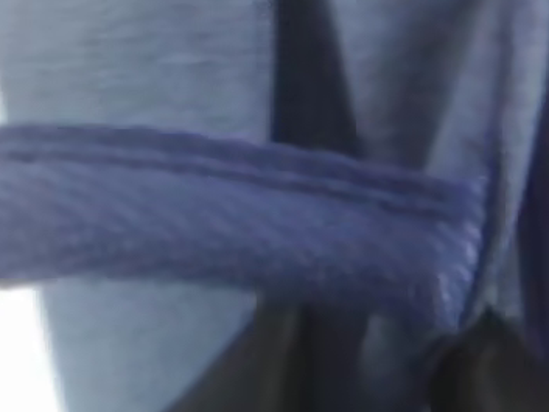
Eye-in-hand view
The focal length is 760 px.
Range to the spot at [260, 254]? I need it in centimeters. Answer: 8.9 centimeters
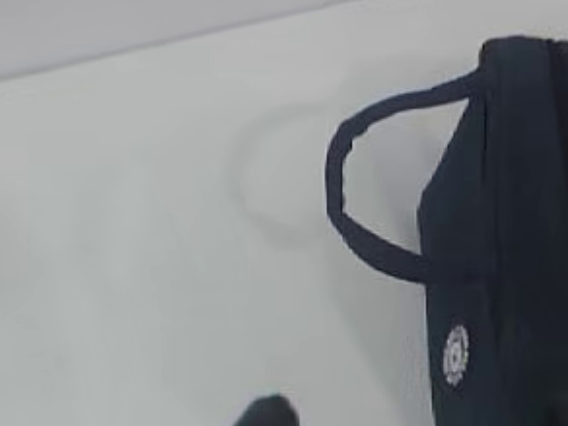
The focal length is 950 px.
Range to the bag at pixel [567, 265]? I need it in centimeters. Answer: 45.6 centimeters
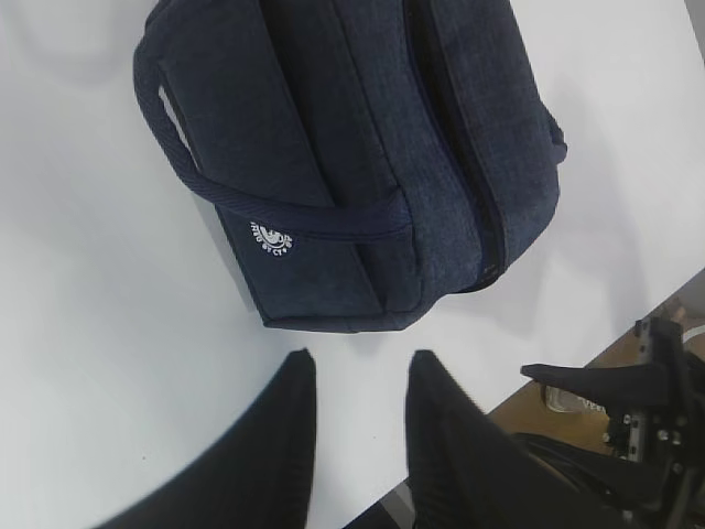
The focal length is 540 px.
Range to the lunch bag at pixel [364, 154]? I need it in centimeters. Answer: 23.4 centimeters
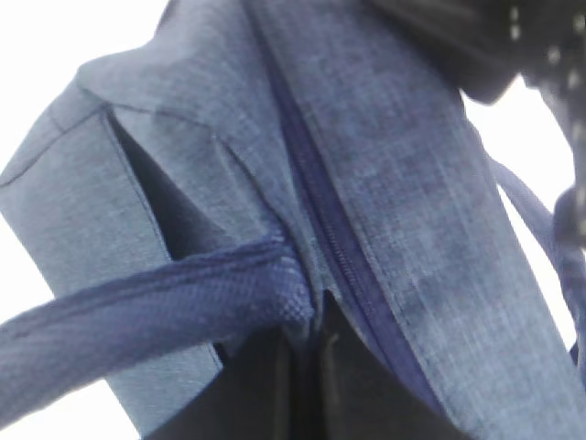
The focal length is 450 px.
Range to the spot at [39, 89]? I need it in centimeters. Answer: 22.2 centimeters
